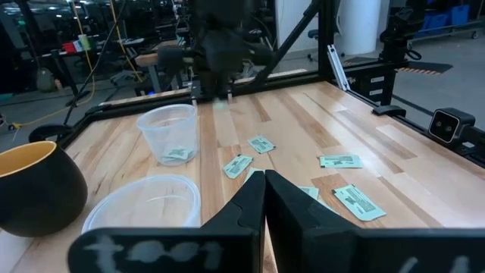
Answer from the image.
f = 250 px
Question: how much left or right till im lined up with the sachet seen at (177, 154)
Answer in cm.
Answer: It comes to 13.0 cm to the left.

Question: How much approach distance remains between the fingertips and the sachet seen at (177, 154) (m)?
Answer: 0.307 m or so.

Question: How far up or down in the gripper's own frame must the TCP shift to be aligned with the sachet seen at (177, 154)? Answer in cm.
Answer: Move 12.1 cm down.

